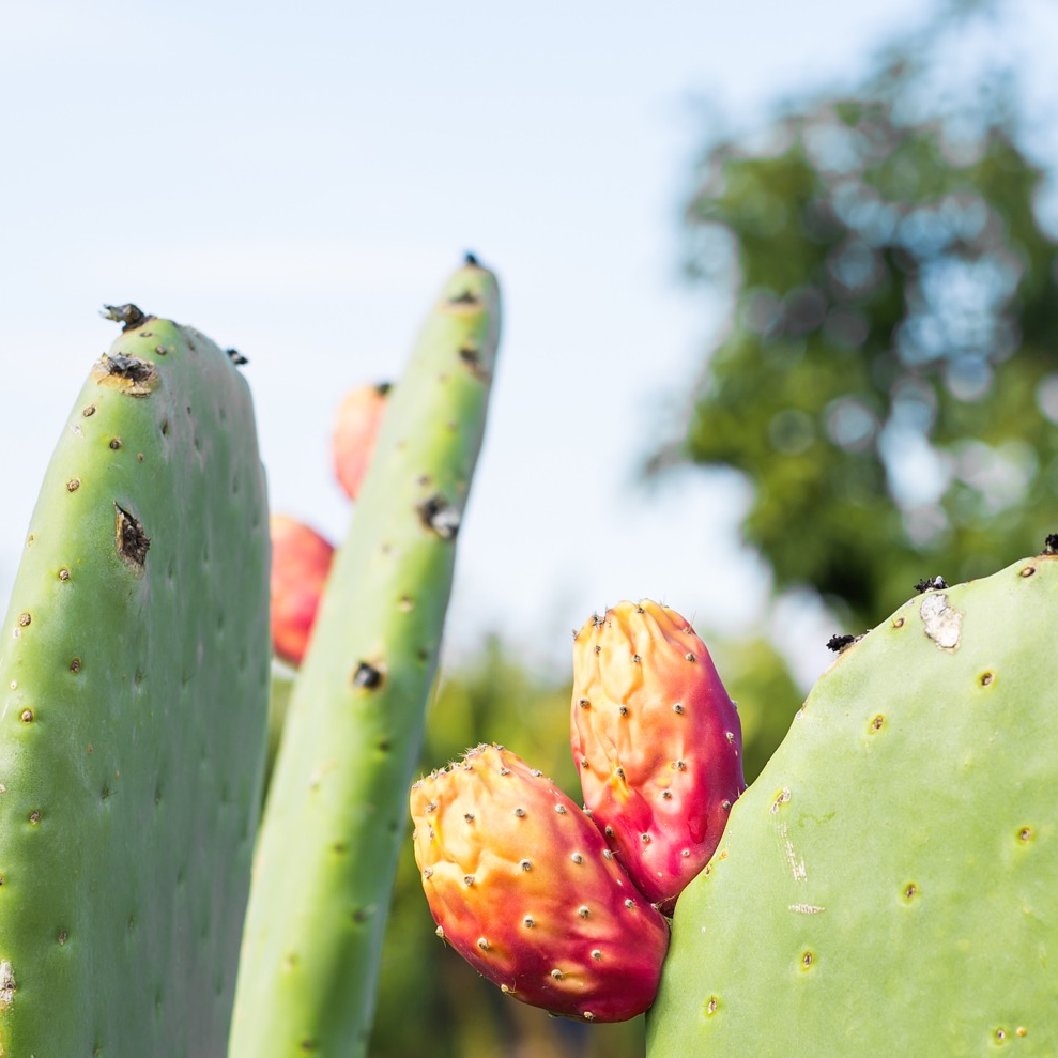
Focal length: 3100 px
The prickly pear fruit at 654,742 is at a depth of 31 inches.
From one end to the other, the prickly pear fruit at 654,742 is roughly 3 inches.
